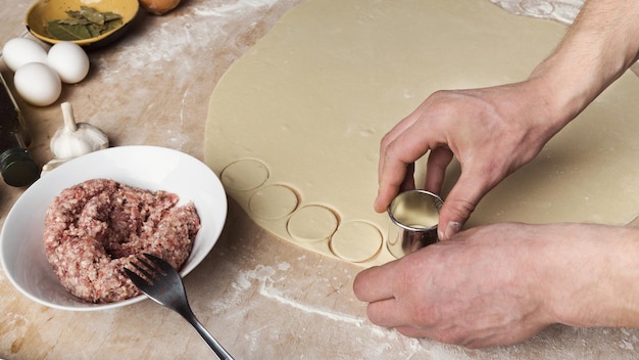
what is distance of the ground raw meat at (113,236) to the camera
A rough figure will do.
31 inches.
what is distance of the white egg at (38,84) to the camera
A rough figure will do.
38 inches.
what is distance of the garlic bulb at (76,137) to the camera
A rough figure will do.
35 inches.
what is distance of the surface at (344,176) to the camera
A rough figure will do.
35 inches.
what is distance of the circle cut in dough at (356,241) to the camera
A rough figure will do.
32 inches.
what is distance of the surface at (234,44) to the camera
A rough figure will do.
43 inches.
